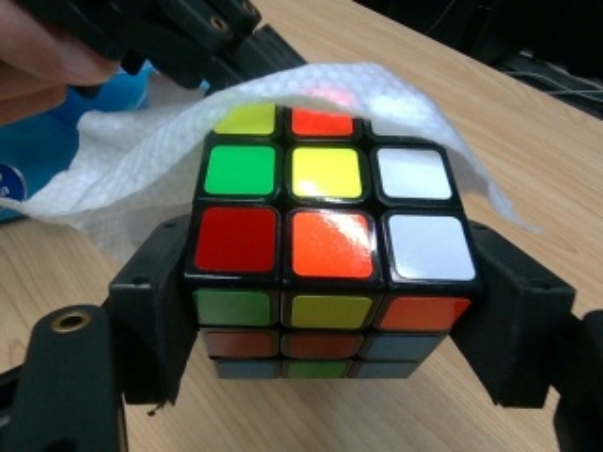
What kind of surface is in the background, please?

It is a light brown table with a wood-grain look.

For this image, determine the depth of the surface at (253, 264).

approx. 65 millimetres

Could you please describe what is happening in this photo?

A black gripper is holding a scrambled puzzle cube with coloured squares above a table. A thin white textured sheet is draped over the far part of the cube, near a hand and another black mechanical part. A blue item sits off to the left.

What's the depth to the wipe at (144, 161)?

approx. 98 millimetres

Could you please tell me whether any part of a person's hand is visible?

Yes, part of a hand is visible at the upper left.

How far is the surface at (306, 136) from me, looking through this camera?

approx. 83 millimetres

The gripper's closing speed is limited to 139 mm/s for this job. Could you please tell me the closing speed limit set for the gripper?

139 mm/s

